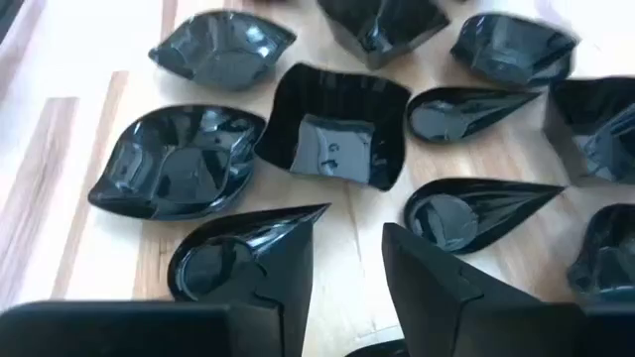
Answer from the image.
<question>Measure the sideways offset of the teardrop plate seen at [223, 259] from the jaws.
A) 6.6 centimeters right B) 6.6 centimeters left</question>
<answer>B</answer>
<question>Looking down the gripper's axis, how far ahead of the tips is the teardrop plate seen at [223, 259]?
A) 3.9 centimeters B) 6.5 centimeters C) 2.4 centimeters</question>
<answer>B</answer>
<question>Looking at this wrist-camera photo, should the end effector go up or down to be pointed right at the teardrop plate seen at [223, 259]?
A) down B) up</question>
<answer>A</answer>
